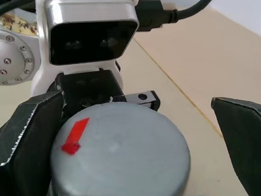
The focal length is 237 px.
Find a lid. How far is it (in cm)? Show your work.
Position in the image: (121, 147)
Edges: (53, 141), (189, 170)
Size in pixels = sqrt((189 - 53)**2 + (170 - 141)**2) = 139 px
True size ~ 4.7 cm
Distance = focal length * true size / size in pixels = 237 * 4.7 / 139 = 8.0 cm
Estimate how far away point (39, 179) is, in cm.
6.7
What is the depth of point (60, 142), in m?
0.082
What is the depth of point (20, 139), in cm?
6.1
